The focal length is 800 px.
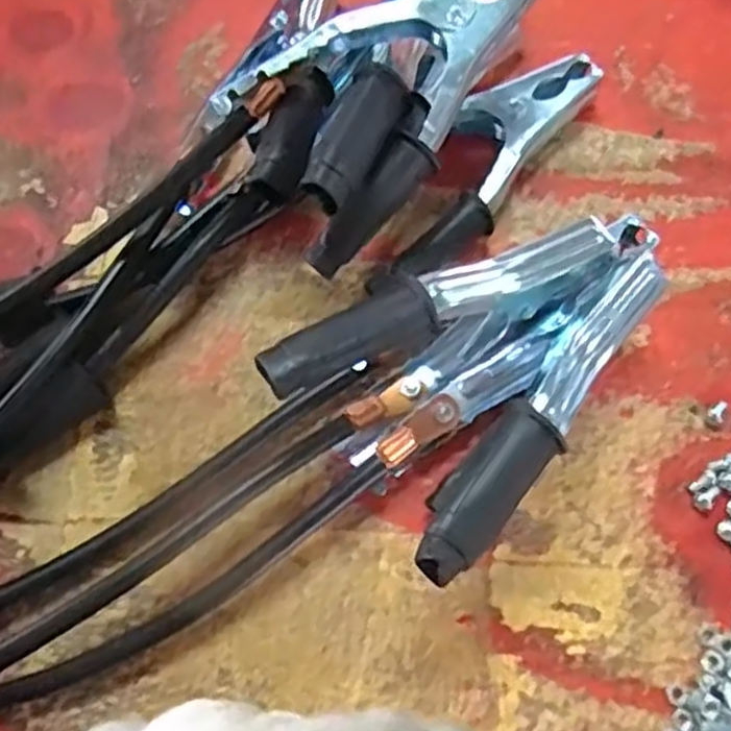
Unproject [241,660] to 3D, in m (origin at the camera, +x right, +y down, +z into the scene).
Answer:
(-0.047, 0.111, 0.308)

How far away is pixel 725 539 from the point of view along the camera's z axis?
314 mm

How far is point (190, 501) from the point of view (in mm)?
313

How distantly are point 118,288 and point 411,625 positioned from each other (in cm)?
17.6

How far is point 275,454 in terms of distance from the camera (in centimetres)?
31.8

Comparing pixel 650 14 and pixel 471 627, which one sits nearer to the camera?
pixel 471 627

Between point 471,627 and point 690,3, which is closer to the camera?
point 471,627

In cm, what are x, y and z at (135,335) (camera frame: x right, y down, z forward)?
(-9.3, -1.2, 32.5)

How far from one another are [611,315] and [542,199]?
90mm

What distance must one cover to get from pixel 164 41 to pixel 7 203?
0.353ft

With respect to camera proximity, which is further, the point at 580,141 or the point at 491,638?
the point at 580,141

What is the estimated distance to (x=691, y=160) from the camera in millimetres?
362

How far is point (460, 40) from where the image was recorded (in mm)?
288

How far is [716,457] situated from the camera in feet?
1.057

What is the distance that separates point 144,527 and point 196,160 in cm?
14.2

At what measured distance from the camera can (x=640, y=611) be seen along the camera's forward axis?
0.310 meters

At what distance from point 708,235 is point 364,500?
19.4 centimetres

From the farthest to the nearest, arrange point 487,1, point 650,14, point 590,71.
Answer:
point 650,14 > point 590,71 > point 487,1

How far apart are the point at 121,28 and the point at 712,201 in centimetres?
29.2

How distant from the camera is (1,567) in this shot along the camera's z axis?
31.8 centimetres

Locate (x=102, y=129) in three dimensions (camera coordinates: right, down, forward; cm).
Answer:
(-12.1, -10.9, 36.9)

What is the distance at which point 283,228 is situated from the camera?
1.167ft

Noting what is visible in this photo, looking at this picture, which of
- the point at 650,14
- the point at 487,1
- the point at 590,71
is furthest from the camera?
the point at 650,14
